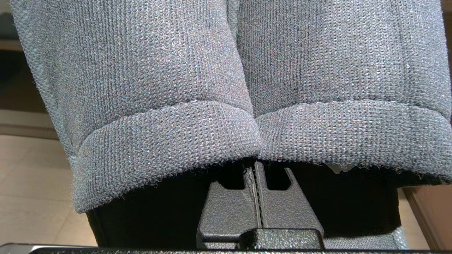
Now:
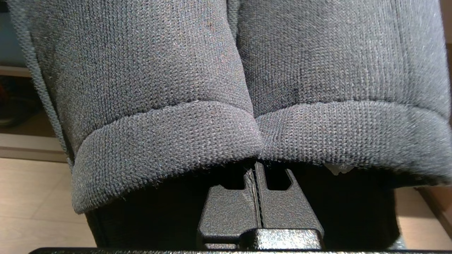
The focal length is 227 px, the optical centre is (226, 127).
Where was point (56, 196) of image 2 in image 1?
[20, 171]
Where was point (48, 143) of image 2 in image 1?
[11, 116]
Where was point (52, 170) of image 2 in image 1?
[18, 145]
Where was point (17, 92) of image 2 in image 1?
out of view
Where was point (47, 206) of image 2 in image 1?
[10, 181]
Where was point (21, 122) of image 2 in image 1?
out of view
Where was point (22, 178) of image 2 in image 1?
out of view
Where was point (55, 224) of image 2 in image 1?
[18, 200]
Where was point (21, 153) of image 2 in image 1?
out of view
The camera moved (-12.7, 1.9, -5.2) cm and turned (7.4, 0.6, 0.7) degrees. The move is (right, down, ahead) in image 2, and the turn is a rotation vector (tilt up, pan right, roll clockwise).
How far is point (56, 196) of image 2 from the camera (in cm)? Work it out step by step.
In image 1: (20, 171)
Lens distortion: small
Without the rotation = (20, 171) rotated by (-7.4, -0.6, -0.7) degrees = (9, 206)
Disparity in x = 9 - 56 = -47 px
Pixels from centre = 9 - 226 = -217 px
Depth = (focal length · move right - pixels from centre · move ahead) / disparity = (227 · (-12.7) - (-217) · (-5.2)) / (-47) = (-2882.9 - 1128.4) / (-47) = -4011.3 / (-47) = 85.3 cm
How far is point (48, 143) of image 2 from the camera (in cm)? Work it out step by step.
In image 1: (11, 116)
Lens distortion: small
Without the rotation = (11, 116) rotated by (-7.4, -0.6, -0.7) degrees = (6, 148)
Disparity in x = 6 - 48 = -42 px
Pixels from centre = 6 - 226 = -220 px
Depth = (focal length · move right - pixels from centre · move ahead) / disparity = (227 · (-12.7) - (-220) · (-5.2)) / (-42) = (-2882.9 - 1144) / (-42) = -4026.9 / (-42) = 95.9 cm
